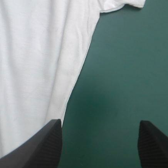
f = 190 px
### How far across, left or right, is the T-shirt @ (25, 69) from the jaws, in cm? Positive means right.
-9.6

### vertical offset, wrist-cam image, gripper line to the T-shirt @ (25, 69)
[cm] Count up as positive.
0.2

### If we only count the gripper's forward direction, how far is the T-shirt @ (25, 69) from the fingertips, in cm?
13.5

